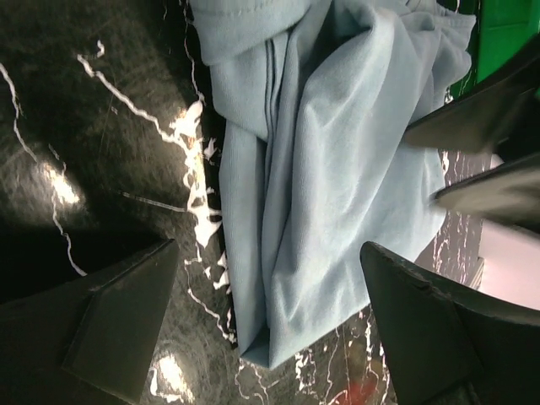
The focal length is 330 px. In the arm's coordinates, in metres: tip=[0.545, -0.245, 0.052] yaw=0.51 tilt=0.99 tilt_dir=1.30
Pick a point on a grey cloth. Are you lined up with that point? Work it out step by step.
Grey cloth: pixel (321, 82)
Going straight down, the gripper lands at: (227, 234)
Offset right in the image ≈ 0.026 m
Offset up in the image ≈ 0.073 m
Image right, in the arm's axes = (cos(yaw), sin(yaw)) = (cos(0.51), sin(0.51)) = (0.873, 0.488)
Image up, in the arm's axes = (-sin(yaw), cos(yaw)) = (-0.488, 0.873)
Move = offset right · image right + offset up · image up = 0.026 · (0.873, 0.488) + 0.073 · (-0.488, 0.873) = (-0.013, 0.076) m
Goal = tip + move = (0.545, -0.245) + (-0.013, 0.076) = (0.532, -0.169) m
Distance to move = √((-0.013)² + 0.076²) = 0.077 m
Lined up (within 0.02 m)? 0.077 ≥ 0.02, so no
